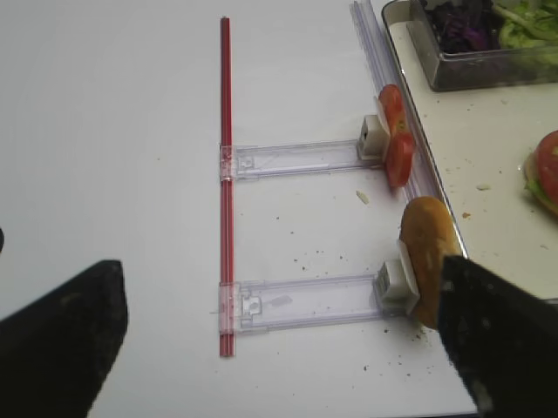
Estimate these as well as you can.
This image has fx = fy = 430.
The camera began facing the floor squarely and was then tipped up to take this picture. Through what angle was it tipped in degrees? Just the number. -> 30
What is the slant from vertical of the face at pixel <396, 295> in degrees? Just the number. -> 2
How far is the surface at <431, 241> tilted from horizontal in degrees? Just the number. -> 78
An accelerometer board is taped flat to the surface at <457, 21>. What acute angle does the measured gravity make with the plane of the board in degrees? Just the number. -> 78
